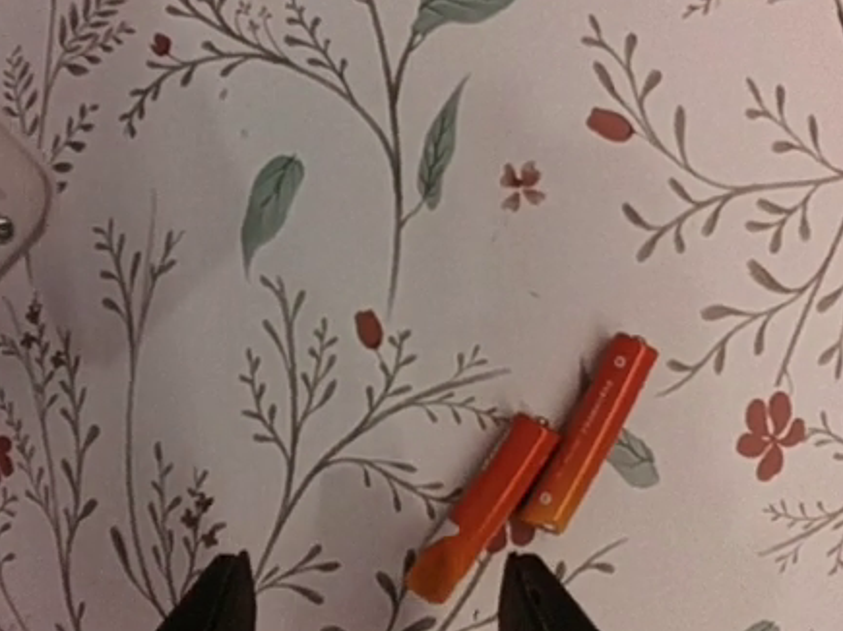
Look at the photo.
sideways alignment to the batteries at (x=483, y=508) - 2.1 cm to the right
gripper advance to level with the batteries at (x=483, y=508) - 2.8 cm
